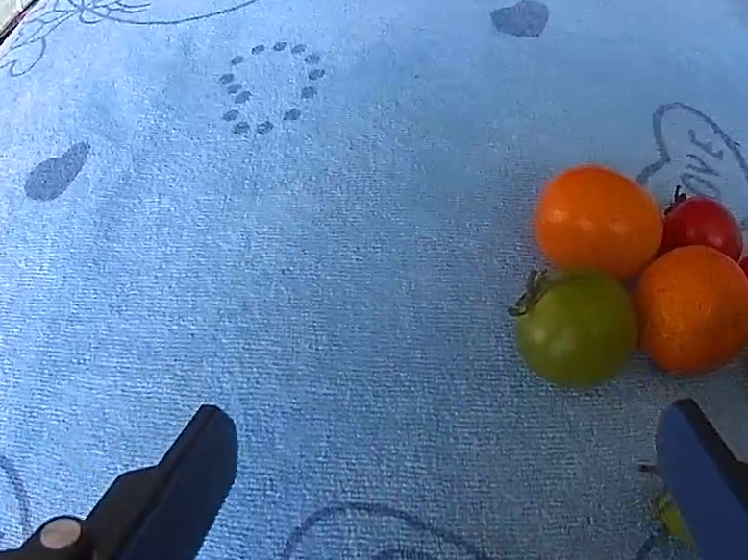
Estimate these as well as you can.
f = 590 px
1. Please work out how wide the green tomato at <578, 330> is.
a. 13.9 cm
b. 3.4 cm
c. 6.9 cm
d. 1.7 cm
b
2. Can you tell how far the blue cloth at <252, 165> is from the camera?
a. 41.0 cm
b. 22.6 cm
b
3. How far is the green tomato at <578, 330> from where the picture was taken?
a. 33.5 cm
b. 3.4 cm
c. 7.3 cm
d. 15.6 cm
d
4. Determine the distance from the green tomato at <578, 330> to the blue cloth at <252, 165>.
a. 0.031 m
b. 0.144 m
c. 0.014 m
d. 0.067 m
b
